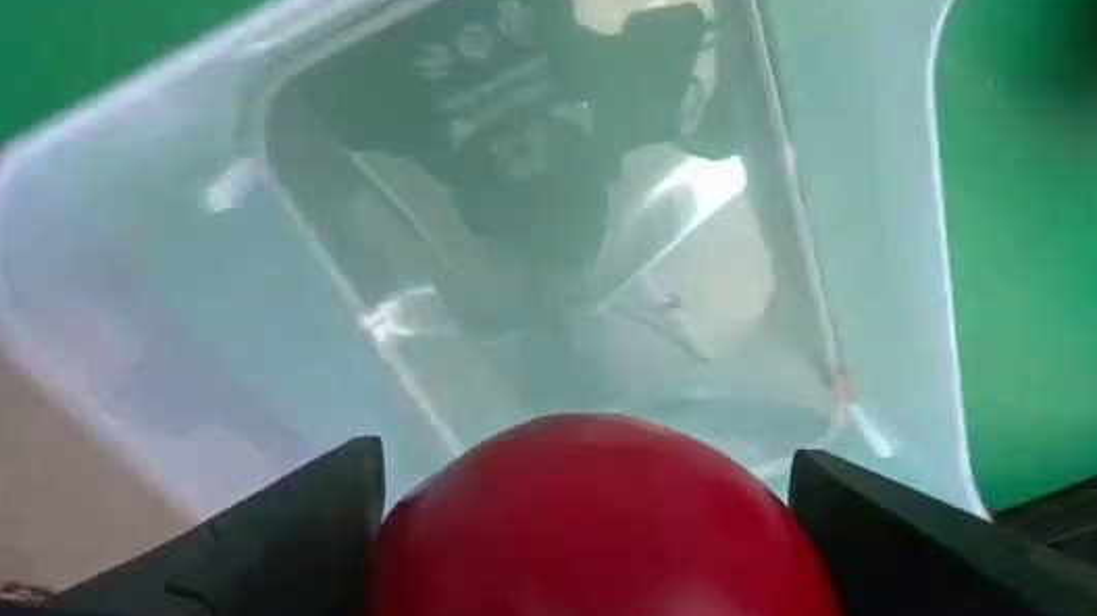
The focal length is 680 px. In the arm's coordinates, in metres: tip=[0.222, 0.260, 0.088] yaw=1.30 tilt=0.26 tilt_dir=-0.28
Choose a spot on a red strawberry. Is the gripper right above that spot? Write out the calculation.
Red strawberry: at (592, 569)
Where the gripper would land: (574, 233)
Gap right in the image ≈ -0.005 m (as if seen from straight overhead; perspective puts the point's pixel right of the landing spot)
Gap up in the image ≈ 0.021 m (as if seen from straight overhead; perspective puts the point's pixel below the landing spot)
Image right, in the arm's axes = (cos(yaw), sin(yaw)) = (cos(1.30), sin(1.30)) = (0.267, 0.964)
Image up, in the arm's axes = (-sin(yaw), cos(yaw)) = (-0.964, 0.267)
Move = gap right × image right + gap up × image up = -0.005 × (0.267, 0.964) + 0.021 × (-0.964, 0.267) = (-0.022, 0.001) m
New position = tip + move = (0.222, 0.260) + (-0.022, 0.001) = (0.200, 0.261) m
Distance to move = √((-0.022)² + 0.001²) = 0.022 m
Lined up (within 0.02 m)? 0.022 ≥ 0.02, so no
